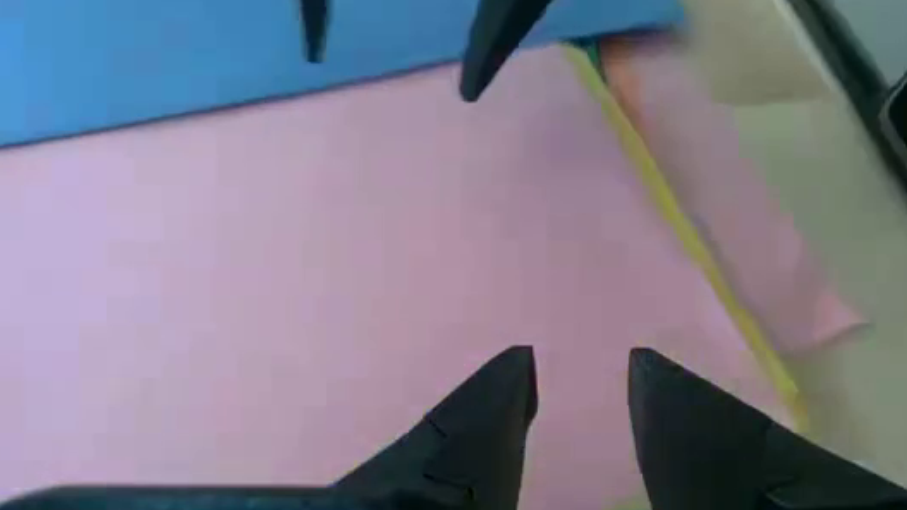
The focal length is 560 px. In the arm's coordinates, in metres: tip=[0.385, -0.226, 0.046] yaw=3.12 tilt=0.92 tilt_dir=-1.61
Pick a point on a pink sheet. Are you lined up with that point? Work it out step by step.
Pink sheet: pixel (796, 303)
Going straight down, the gripper lands at: (557, 447)
Error right in the image ~ 0.075 m
Error up in the image ~ 0.044 m
Image right, in the arm's axes = (cos(yaw), sin(yaw)) = (cos(3.12), sin(3.12)) = (-1.000, 0.022)
Image up, in the arm's axes = (-sin(yaw), cos(yaw)) = (-0.022, -1.000)
Move = error right * image right + error up * image up = 0.075 * (-1.000, 0.022) + 0.044 * (-0.022, -1.000) = (-0.076, -0.042) m
Goal = tip + move = (0.385, -0.226) + (-0.076, -0.042) = (0.309, -0.268) m
Distance to move = sqrt((-0.076)**2 + (-0.042)**2) = 0.087 m
Lined up (within 0.02 m)? 0.087 >= 0.02, so no
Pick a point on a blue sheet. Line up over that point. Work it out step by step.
Blue sheet: pixel (112, 45)
Going straight down, the gripper lands at: (557, 447)
Error right in the image ~ -0.176 m
Error up in the image ~ 0.155 m
Image right, in the arm's axes = (cos(yaw), sin(yaw)) = (cos(3.12), sin(3.12)) = (-1.000, 0.022)
Image up, in the arm's axes = (-sin(yaw), cos(yaw)) = (-0.022, -1.000)
Move = error right * image right + error up * image up = -0.176 * (-1.000, 0.022) + 0.155 * (-0.022, -1.000) = (0.173, -0.159) m
Goal = tip + move = (0.385, -0.226) + (0.173, -0.159) = (0.558, -0.385) m
Distance to move = sqrt(0.173**2 + (-0.159)**2) = 0.235 m
Lined up before the move (within 0.02 m)? 0.235 >= 0.02, so no
